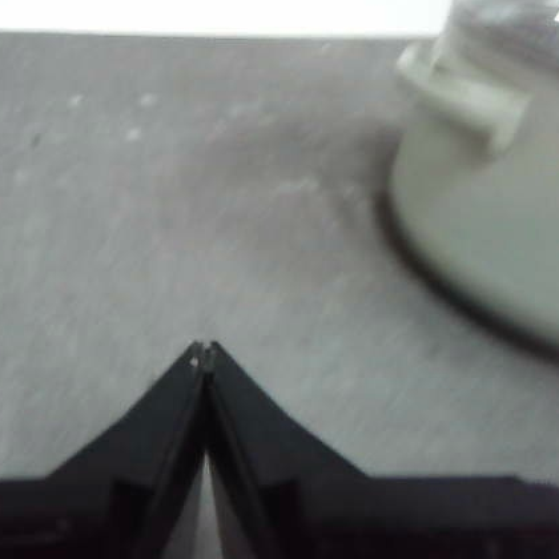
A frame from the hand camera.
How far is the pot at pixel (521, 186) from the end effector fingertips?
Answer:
21.5 cm
